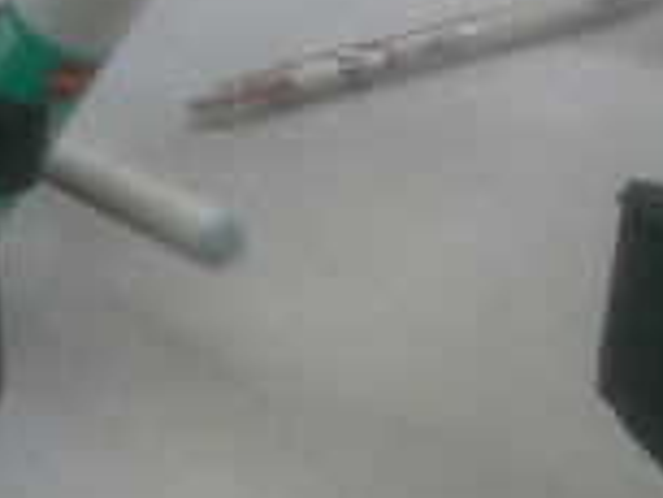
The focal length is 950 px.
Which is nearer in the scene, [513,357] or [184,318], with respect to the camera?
[513,357]

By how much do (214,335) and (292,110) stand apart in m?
0.086

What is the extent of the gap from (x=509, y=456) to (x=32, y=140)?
0.383ft

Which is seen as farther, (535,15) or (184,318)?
(535,15)

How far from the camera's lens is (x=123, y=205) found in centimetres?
28.3

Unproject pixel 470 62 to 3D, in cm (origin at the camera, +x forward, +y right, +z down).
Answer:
(28.1, 4.0, -5.5)

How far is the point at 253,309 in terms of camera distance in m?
0.242

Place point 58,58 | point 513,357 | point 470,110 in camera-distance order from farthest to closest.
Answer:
point 470,110, point 513,357, point 58,58

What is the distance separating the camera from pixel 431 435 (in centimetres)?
20.3

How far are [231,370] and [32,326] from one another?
2.77 inches

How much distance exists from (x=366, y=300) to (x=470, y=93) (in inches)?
2.99

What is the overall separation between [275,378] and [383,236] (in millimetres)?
47

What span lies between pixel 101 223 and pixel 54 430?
0.075 meters

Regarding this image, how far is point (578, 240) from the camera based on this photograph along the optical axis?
0.737 feet

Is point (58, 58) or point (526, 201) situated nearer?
point (58, 58)

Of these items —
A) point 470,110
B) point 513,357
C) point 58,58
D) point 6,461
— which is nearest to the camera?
point 58,58

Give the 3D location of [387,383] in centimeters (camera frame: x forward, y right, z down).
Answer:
(21.5, 1.2, 2.9)

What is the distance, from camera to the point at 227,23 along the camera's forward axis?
34.4 cm

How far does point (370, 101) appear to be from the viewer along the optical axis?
0.931ft

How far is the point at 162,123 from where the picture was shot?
0.313 metres

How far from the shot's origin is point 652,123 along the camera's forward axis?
0.795 feet

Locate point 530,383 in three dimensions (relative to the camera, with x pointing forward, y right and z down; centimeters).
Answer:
(20.4, 4.0, 2.7)

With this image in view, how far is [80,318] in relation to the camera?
26.1cm
